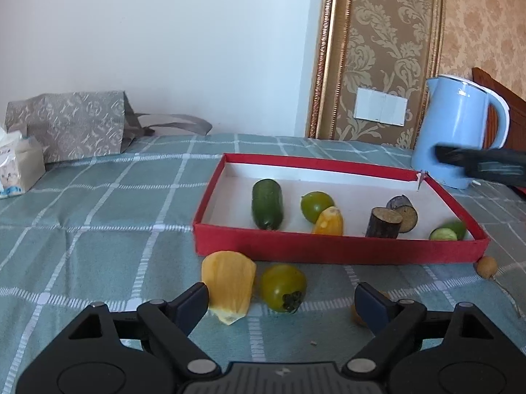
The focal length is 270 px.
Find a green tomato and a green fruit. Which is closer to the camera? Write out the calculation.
Green tomato: at (283, 287), depth ≈ 17.5 cm
Green fruit: at (314, 205), depth ≈ 27.8 cm
Depths: 17.5 < 27.8
Closer to the camera: green tomato
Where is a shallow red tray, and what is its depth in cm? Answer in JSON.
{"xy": [322, 248], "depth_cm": 22.9}
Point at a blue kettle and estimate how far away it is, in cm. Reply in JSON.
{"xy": [456, 132], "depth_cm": 45.4}
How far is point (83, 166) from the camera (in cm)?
37.7
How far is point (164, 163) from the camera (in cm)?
40.5
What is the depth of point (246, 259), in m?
0.186
